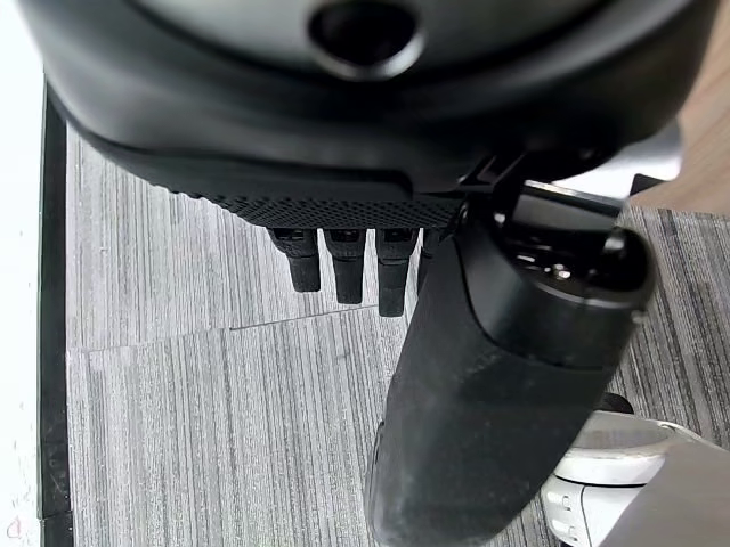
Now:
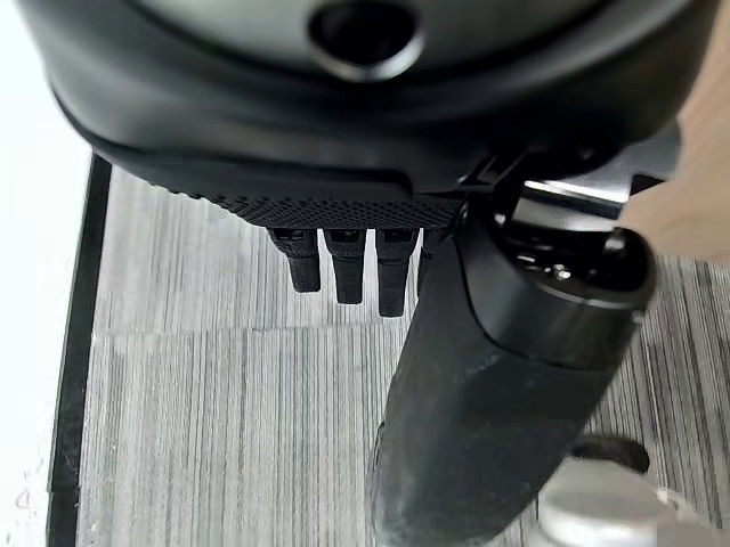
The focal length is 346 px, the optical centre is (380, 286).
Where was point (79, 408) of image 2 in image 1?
[62, 431]
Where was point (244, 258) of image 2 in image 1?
[213, 257]
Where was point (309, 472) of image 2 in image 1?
[303, 465]
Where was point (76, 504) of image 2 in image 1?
[71, 527]
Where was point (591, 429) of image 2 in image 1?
hidden
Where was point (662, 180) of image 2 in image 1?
on the gripper
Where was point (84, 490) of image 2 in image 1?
[77, 512]
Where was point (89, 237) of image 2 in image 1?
[50, 254]
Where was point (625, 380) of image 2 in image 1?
hidden
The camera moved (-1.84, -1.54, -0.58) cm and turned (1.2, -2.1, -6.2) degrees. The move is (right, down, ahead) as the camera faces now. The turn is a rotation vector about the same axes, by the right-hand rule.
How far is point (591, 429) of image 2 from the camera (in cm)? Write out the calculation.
Same point in image 1: hidden, so can't triangulate
Estimated depth ≈ 48.4 cm
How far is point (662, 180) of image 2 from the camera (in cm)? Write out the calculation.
Same point in image 1: it moves with the camera, so can't triangulate
Estimated depth ≈ 5.1 cm
